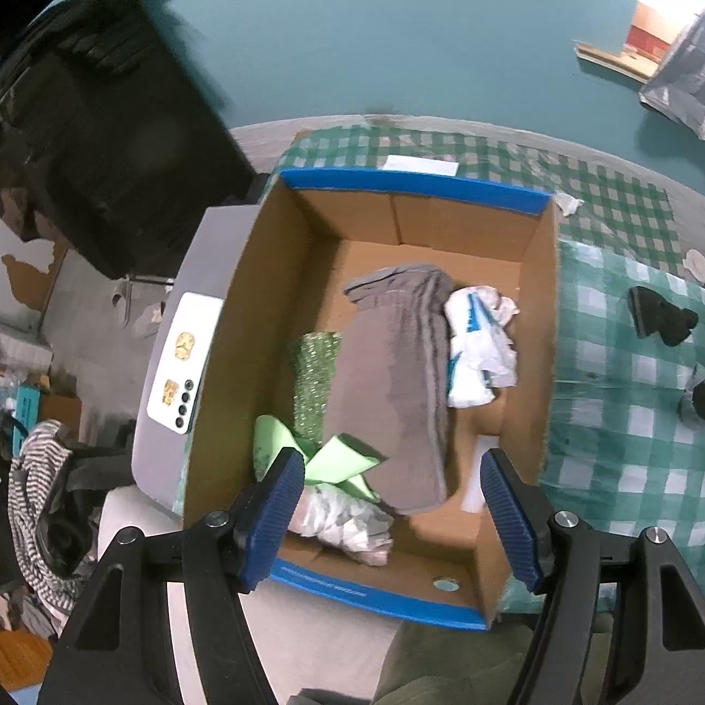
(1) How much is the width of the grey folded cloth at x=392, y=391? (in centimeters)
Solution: 9 centimeters
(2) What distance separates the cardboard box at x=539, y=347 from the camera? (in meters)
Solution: 0.21 meters
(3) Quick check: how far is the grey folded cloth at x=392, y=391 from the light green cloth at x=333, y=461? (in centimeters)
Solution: 7 centimeters
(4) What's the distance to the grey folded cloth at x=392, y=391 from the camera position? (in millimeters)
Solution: 244 millimeters
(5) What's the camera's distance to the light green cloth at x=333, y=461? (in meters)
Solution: 0.25 meters
